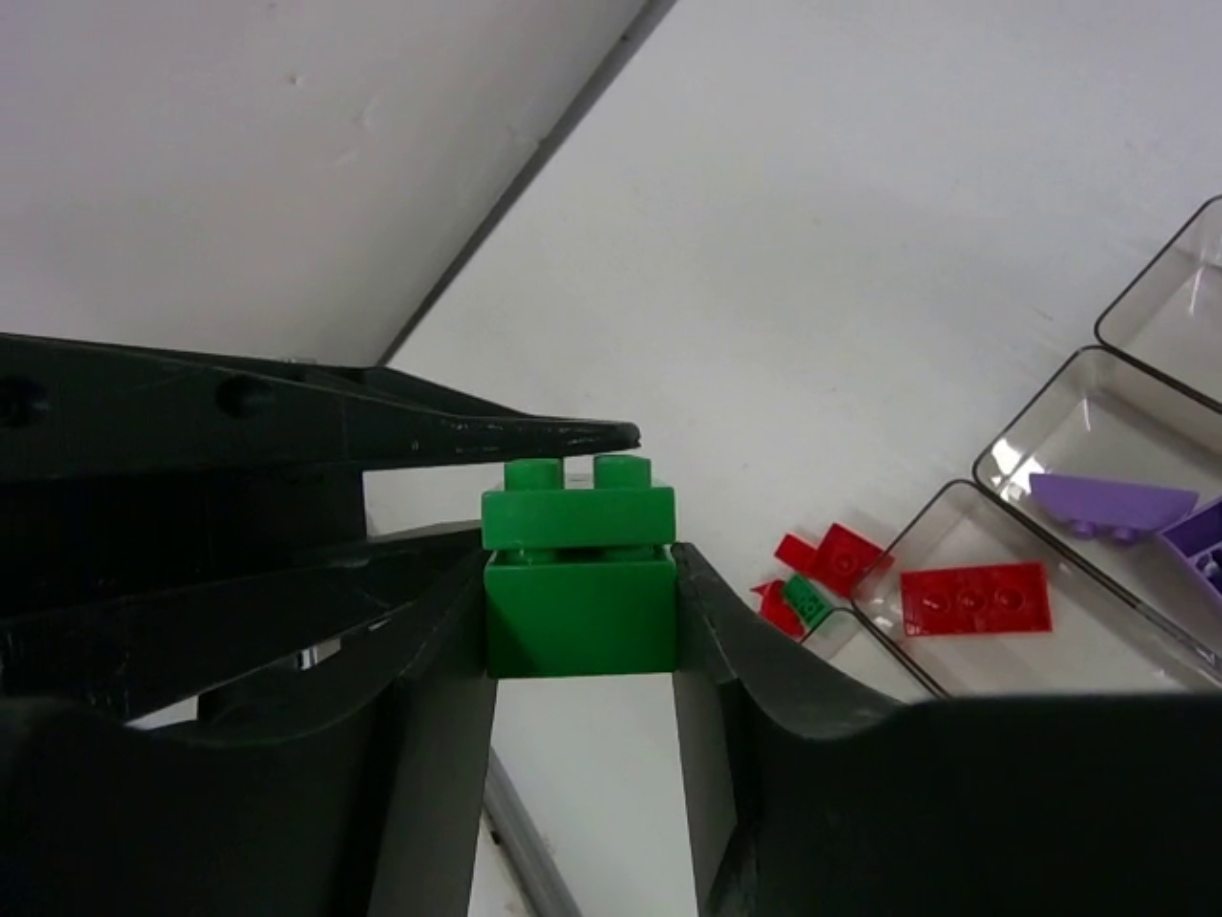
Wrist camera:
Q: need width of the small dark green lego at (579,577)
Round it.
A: ~3 cm
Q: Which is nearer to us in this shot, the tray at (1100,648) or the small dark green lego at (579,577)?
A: The small dark green lego
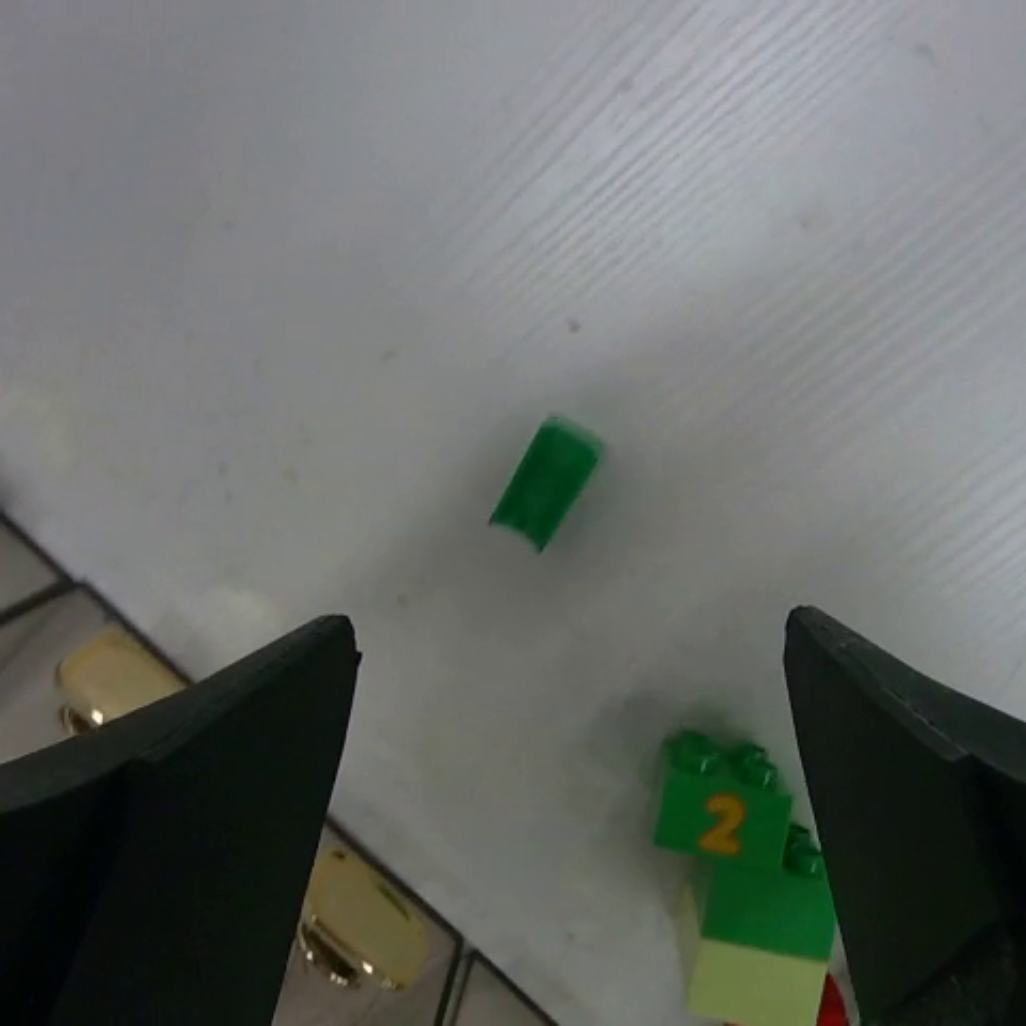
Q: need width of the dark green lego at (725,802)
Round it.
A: ~3 cm
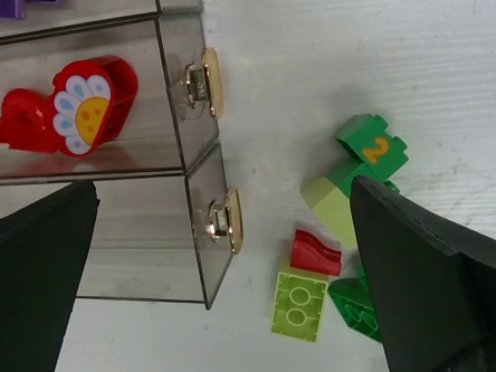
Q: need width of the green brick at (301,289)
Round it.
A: ~3 cm
